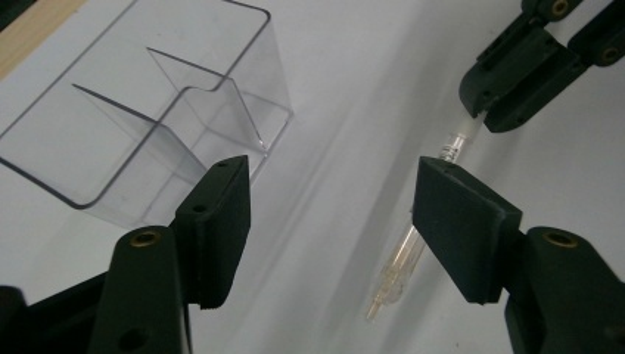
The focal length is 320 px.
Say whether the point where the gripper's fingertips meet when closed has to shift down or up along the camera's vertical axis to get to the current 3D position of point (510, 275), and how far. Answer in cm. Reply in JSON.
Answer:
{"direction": "down", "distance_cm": 2.1}

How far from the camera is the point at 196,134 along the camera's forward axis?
0.148m

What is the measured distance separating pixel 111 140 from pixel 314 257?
135 millimetres

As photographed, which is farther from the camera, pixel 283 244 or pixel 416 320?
pixel 283 244

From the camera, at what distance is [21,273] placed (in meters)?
0.214

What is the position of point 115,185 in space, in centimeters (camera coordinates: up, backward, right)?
(-0.3, -11.7, -7.2)

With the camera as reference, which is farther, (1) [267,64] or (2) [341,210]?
(2) [341,210]

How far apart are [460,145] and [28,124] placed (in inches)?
7.64

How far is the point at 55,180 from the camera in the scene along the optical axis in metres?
0.152

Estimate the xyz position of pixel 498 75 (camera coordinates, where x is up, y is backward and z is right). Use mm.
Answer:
(42, -132, 77)

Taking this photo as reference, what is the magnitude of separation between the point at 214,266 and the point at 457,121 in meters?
0.213

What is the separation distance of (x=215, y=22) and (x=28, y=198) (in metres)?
0.194

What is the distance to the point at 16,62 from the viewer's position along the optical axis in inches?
12.68

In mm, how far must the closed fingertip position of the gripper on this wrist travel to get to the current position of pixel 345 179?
110

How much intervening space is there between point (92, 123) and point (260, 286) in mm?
129

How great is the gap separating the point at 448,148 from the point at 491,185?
3.20 inches

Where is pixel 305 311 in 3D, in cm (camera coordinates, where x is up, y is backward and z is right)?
(-8.0, -18.9, -0.4)

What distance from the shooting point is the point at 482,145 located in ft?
0.728

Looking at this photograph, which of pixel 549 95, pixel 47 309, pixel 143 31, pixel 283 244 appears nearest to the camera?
pixel 47 309

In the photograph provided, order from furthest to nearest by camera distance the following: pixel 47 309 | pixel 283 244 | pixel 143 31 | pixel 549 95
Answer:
pixel 283 244
pixel 143 31
pixel 549 95
pixel 47 309

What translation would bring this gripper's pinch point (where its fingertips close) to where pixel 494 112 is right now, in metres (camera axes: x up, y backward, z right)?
(0.032, -0.037, 0.075)

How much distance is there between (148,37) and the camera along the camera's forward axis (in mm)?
171

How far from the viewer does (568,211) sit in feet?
0.655

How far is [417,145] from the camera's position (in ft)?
0.745

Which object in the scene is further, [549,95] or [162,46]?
[162,46]

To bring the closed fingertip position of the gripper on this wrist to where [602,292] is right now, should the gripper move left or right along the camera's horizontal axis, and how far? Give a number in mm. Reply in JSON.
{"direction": "right", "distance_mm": 41}

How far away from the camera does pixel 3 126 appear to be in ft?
0.867
